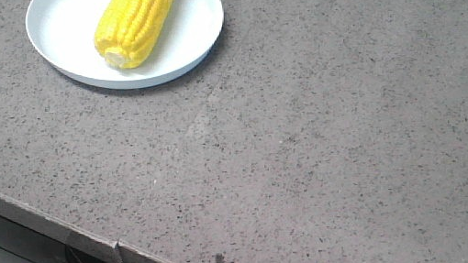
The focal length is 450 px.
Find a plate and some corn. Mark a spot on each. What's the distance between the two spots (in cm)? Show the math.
Plate: at (66, 9), depth ~ 45.3 cm
Corn: at (133, 18), depth ~ 38.7 cm
Difference across the image ~ 8.4 cm
Depth difference = 45.3 - 38.7 = 6.6 cm
Straight-line distance = sqrt(difference across the image**2 + depth difference**2) = sqrt(8.4**2 + 6.6**2) = 10.7 cm
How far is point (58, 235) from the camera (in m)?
0.35
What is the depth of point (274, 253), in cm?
32.1
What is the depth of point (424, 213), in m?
0.34
